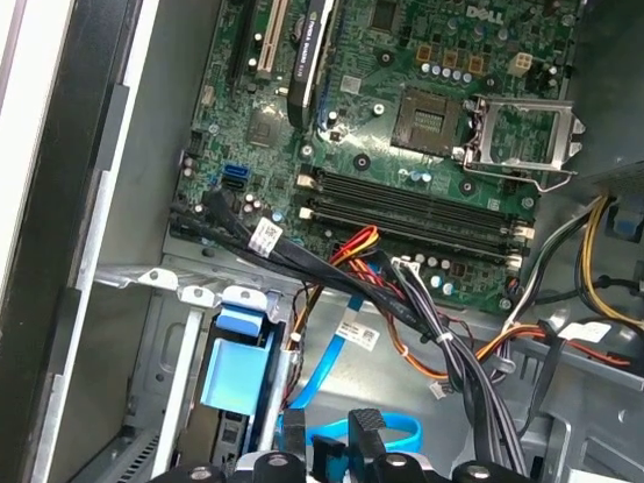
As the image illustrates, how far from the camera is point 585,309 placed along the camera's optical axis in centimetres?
32.7

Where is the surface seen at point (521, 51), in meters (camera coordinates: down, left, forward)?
(-0.132, -0.139, 0.330)

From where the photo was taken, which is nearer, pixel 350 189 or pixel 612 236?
pixel 350 189

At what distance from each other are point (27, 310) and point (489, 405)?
0.21 m

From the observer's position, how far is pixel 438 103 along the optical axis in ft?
1.06

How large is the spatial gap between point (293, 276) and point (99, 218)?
11.5 centimetres

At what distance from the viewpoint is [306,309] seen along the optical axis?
0.26m

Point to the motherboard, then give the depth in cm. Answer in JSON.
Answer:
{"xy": [395, 85], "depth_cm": 32.6}

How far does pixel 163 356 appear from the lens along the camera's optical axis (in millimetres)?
323

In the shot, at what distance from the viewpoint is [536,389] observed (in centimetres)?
24.9

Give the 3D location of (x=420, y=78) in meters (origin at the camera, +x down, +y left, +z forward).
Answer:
(-0.113, -0.068, 0.326)

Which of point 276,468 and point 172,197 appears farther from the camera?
point 172,197

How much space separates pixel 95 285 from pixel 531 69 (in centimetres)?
31.2

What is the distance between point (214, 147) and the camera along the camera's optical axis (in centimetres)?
31.7

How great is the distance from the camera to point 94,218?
0.16 meters

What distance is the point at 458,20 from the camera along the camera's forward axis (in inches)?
12.75

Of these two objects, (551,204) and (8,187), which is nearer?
(8,187)

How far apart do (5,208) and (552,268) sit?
0.33 meters
